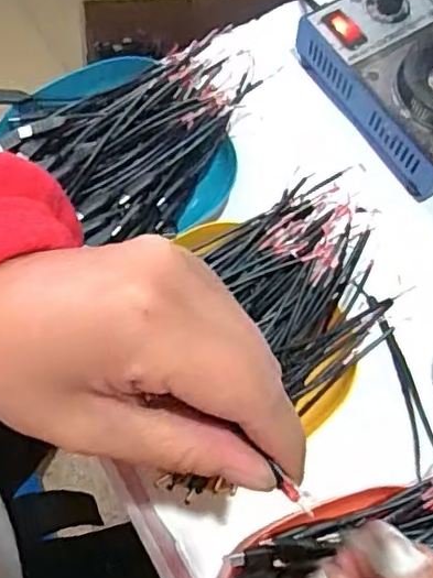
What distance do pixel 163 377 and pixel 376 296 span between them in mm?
229

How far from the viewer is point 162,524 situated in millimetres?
373

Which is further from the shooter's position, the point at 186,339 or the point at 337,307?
the point at 337,307

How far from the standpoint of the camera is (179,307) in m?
0.19

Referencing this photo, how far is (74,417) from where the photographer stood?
0.20m

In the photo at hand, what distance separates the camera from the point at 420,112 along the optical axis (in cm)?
41.6

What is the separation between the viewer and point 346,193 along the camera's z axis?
0.39 m

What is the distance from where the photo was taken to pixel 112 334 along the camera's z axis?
180 millimetres

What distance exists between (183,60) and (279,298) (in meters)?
0.18

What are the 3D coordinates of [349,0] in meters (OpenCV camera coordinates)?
(0.093, -0.201, 0.456)

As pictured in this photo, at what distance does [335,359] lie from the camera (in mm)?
372

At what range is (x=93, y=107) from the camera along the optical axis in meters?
0.42

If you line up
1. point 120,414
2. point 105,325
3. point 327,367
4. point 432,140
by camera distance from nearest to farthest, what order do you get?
point 105,325, point 120,414, point 327,367, point 432,140

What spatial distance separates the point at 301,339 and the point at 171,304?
0.20m

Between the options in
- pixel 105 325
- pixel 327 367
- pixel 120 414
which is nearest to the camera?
pixel 105 325

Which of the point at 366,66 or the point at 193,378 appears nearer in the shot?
the point at 193,378

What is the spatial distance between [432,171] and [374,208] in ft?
0.17

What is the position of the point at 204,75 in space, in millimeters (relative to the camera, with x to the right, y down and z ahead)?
(-8, -139, 430)

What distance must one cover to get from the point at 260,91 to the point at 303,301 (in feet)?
0.55

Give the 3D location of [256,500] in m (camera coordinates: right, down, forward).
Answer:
(0.022, 0.116, 0.372)

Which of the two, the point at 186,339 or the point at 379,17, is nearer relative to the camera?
the point at 186,339

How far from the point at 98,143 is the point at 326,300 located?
17.1 cm

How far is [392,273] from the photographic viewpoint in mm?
389
